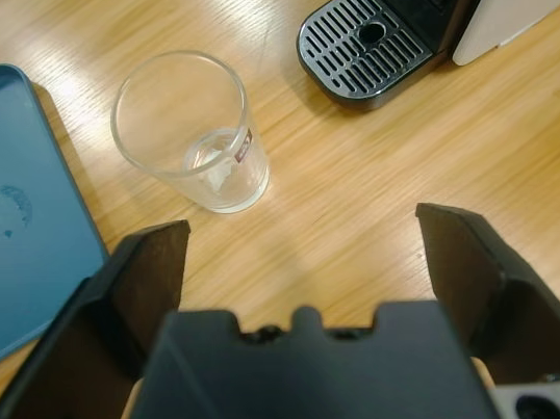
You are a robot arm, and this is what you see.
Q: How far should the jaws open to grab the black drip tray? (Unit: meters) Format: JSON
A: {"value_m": 0.076}
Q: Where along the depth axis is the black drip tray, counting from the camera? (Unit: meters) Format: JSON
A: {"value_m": 0.221}
